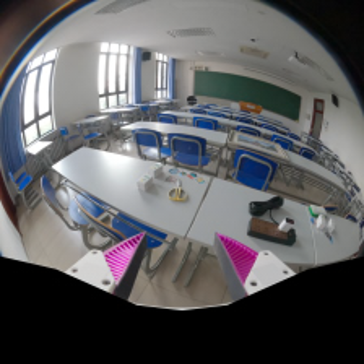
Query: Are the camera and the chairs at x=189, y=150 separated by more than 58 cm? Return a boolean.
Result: true
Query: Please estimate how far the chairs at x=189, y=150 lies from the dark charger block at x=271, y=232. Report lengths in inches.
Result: 42.1 in
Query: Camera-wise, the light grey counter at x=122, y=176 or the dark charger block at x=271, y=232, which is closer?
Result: the dark charger block
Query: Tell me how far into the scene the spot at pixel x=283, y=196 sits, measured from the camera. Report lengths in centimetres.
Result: 180.8 cm
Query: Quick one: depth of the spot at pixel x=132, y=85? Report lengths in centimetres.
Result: 369.7 cm
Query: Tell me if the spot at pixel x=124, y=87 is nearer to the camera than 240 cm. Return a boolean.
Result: false
